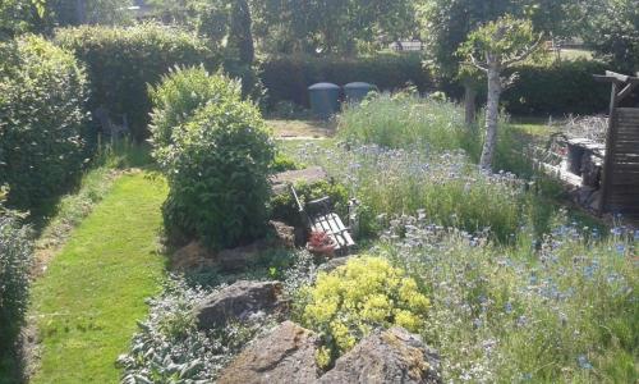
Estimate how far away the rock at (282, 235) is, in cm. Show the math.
Edge pixels: (279, 221), (292, 248)
Actual size ≈ 30.9 cm
Apparent size = √((292 - 279)² + (248 - 221)²) = 30 px
Focal length ≈ 700 px
Depth = focal length × actual size / apparent size = 700 × 30.9 / 30 = 721.0 cm
